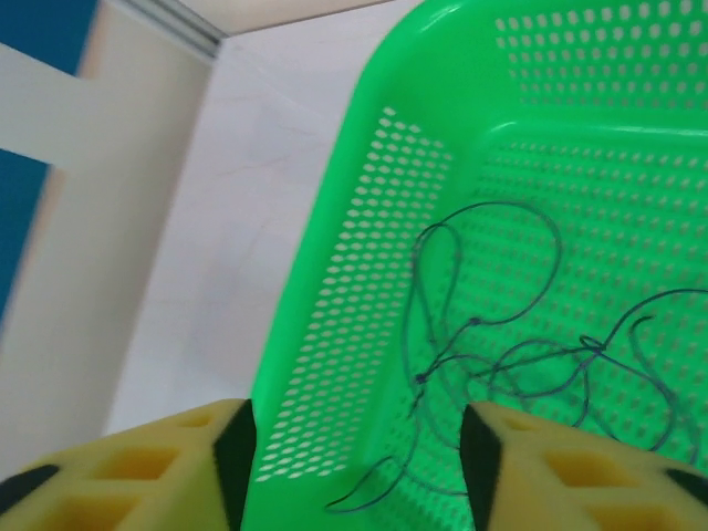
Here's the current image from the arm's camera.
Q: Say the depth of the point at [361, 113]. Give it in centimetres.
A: About 25.2 centimetres.
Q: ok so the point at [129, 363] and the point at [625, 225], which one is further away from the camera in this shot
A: The point at [129, 363].
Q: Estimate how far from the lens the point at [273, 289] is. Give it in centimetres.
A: About 41.5 centimetres.
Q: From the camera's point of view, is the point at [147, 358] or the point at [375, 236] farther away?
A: The point at [147, 358].
